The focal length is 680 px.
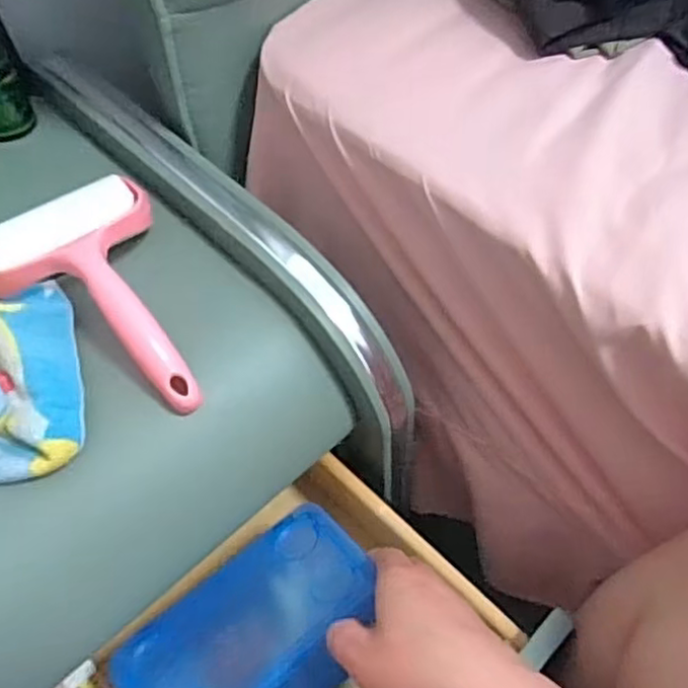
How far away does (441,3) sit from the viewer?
50.5cm

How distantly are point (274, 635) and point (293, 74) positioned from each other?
0.375 m

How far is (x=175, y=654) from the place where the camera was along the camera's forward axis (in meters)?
0.442

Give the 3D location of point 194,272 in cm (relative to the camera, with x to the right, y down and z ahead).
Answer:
(-10.6, -5.2, 51.4)

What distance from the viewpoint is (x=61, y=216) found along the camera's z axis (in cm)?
47.2

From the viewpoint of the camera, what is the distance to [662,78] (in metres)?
0.442

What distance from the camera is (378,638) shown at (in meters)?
0.336

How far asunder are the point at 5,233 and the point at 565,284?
1.157 ft

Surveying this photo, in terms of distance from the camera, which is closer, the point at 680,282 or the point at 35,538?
the point at 680,282

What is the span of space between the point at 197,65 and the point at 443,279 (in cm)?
24.1

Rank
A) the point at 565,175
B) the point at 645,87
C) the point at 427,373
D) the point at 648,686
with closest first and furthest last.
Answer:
the point at 648,686 < the point at 565,175 < the point at 645,87 < the point at 427,373

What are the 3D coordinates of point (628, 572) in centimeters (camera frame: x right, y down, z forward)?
(18.2, 14.6, 40.5)

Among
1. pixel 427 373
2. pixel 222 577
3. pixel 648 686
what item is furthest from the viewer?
pixel 427 373

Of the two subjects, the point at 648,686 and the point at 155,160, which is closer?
the point at 648,686

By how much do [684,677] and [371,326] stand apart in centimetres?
28.0

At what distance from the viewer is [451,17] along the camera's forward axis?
1.622ft

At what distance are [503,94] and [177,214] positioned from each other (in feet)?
0.814

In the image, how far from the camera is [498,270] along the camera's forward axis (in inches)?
15.90

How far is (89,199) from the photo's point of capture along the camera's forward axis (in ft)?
1.569

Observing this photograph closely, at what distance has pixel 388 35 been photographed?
488mm

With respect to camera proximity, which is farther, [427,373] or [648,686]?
[427,373]

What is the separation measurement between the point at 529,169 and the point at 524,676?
278 millimetres

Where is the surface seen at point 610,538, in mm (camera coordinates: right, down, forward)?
(198, 144, 473)
